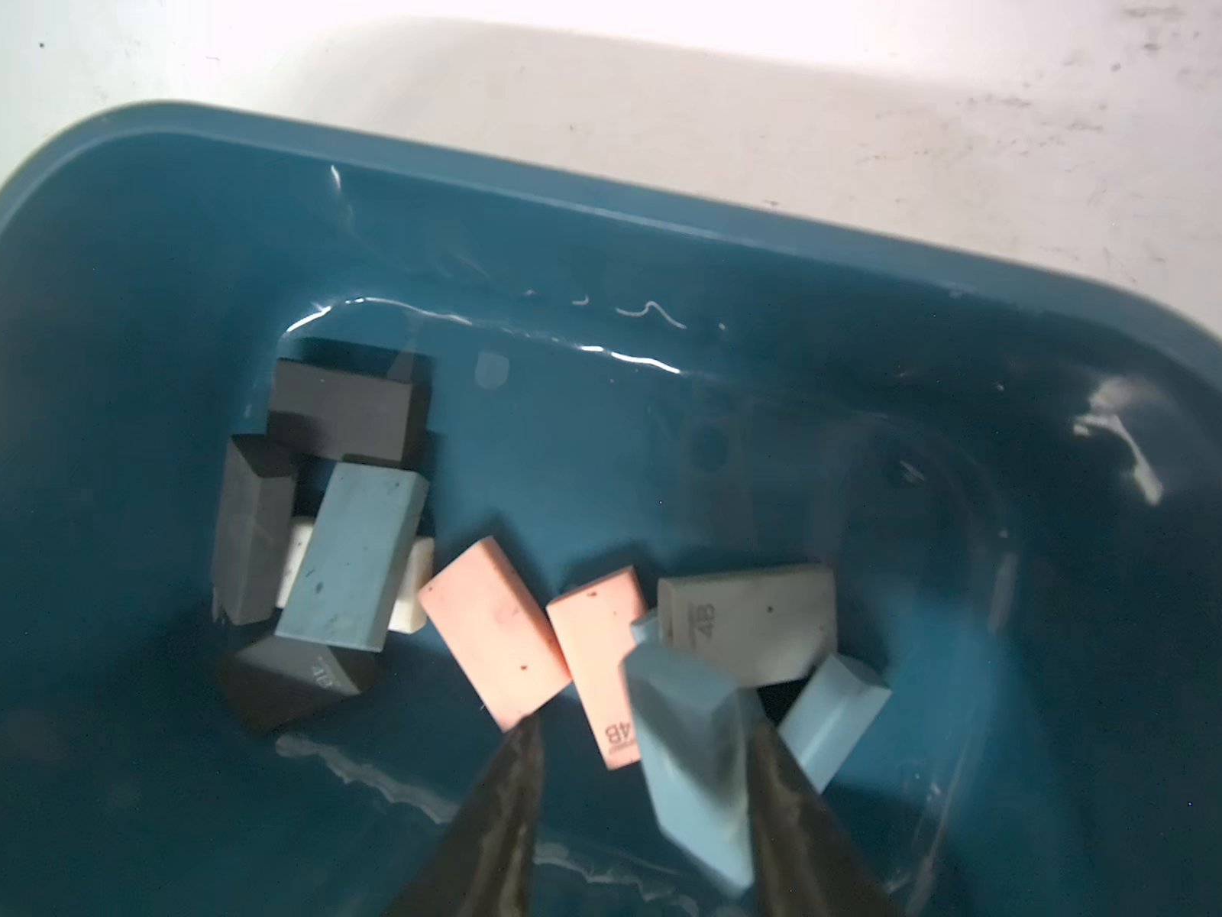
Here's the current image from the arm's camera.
Which side edge of the frame is the dark teal storage box located at (1071,504) closest to: left or right?
Answer: right
If detections are sorted by top-left-origin y in ascending order, which comes first, the blue eraser located at (343,597) or the dark eraser located at (337,415)?
Answer: the dark eraser
If pixel rows were numbered from the bottom of the photo upward, which of the blue eraser located at (343,597) or the dark eraser located at (337,415) would sit on a higher-numbered row?
Answer: the dark eraser
